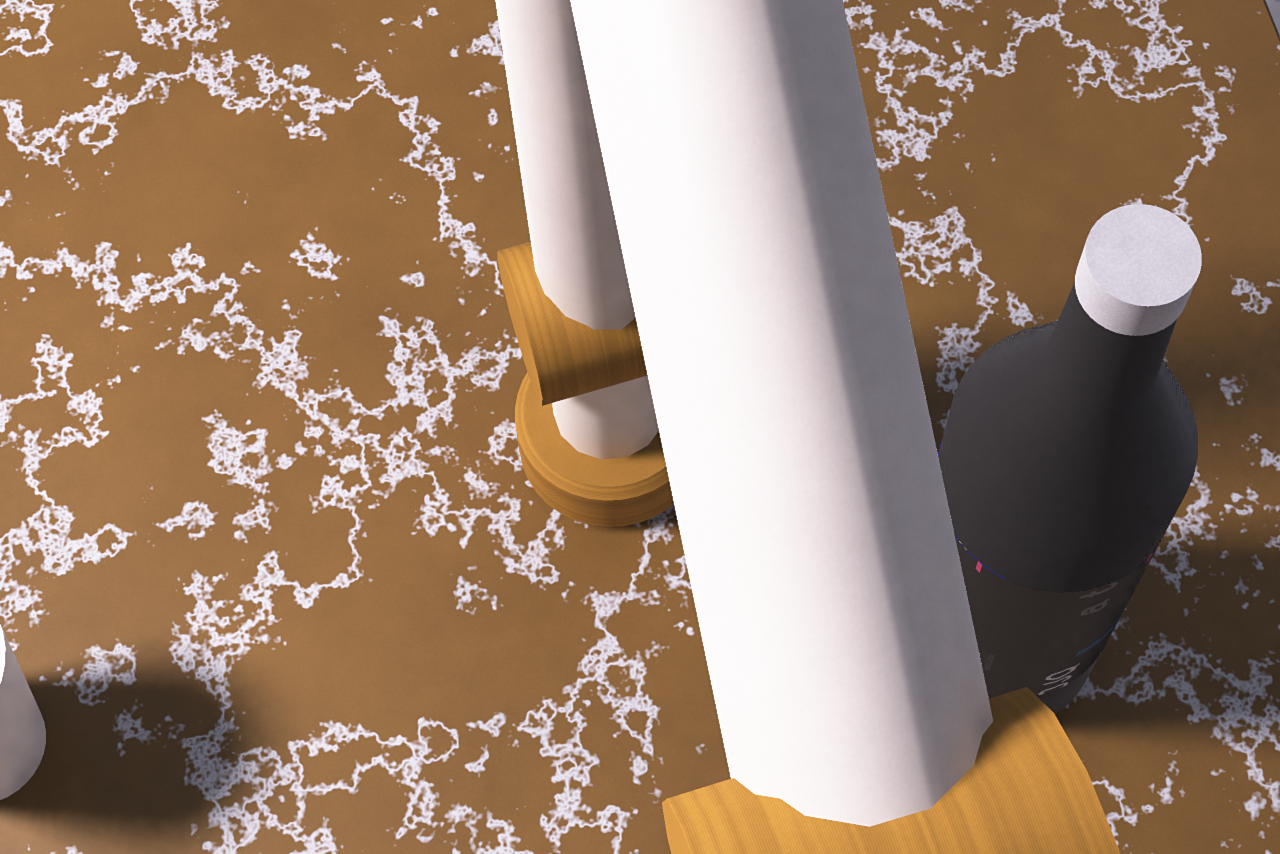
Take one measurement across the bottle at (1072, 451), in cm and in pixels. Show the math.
Physical size ~ 7.5 cm
Endpoints: (956, 390), (1178, 507)
Size in the image = sqrt((1178 - 956)**2 + (507 - 390)**2) = 251 px
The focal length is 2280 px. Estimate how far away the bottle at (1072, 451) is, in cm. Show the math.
Depth = focal length * physical size / size in the image = 2280 * 7.5 / 251 = 68.1 cm
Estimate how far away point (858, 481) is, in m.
0.339
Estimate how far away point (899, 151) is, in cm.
95.2
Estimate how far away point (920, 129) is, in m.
0.956
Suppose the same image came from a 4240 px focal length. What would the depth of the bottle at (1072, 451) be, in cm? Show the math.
Depth = focal length * physical size / size in the image = 4240 * 7.5 / 251 = 126.7 cm
